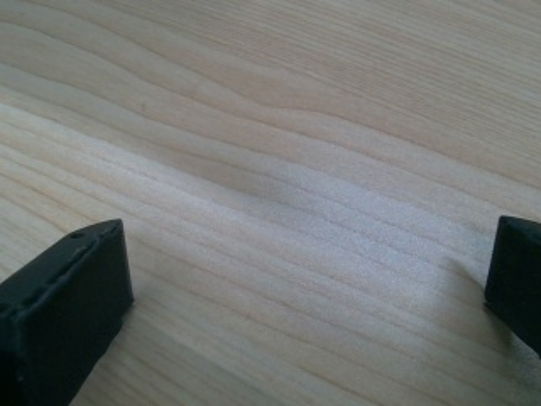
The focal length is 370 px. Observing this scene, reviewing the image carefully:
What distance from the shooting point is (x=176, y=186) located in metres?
0.11

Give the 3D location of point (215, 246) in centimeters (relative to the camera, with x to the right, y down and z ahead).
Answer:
(-1.5, 1.2, 10.3)

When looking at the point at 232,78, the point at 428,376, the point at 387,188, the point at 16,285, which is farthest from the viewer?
the point at 232,78

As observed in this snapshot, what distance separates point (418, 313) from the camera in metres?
0.09

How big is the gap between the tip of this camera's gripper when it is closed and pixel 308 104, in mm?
42

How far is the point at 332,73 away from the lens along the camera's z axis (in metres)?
0.13

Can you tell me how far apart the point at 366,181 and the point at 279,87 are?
0.05 meters

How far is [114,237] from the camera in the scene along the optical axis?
0.07 meters

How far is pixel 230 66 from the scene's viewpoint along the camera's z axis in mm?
133

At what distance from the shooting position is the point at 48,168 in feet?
0.38

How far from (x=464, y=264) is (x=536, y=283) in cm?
3.1

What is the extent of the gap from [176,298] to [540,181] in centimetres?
11.2

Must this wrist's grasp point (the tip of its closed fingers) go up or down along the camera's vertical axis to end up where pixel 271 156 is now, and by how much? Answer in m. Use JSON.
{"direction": "up", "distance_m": 0.021}

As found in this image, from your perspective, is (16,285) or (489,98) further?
(489,98)

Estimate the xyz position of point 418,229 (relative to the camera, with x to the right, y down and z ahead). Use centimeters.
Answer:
(4.2, 0.7, 10.4)

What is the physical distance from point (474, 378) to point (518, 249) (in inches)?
1.38

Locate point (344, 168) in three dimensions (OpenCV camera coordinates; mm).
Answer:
(23, -11, 113)

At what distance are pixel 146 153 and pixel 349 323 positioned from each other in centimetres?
7.9

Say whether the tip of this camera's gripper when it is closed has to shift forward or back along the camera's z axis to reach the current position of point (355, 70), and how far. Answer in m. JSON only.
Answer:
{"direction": "forward", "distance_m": 0.020}

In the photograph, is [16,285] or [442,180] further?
[442,180]

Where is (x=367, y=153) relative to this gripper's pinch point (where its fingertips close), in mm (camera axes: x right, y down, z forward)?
(20, -22, 3)

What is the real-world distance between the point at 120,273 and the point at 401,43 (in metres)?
0.13

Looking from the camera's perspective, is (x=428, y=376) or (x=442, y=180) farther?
(x=442, y=180)

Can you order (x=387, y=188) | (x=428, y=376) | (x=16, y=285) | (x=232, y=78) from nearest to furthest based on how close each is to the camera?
(x=16, y=285) → (x=428, y=376) → (x=387, y=188) → (x=232, y=78)

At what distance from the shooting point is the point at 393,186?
4.34 inches

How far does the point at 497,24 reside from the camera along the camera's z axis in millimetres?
142

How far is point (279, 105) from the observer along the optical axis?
0.409 feet
